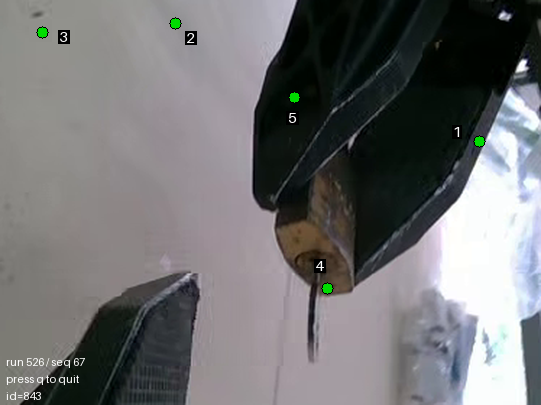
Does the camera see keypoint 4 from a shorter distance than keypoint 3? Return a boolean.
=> True
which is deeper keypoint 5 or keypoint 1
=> keypoint 1
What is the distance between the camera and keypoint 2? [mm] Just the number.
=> 265
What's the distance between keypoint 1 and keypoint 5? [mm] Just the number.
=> 51
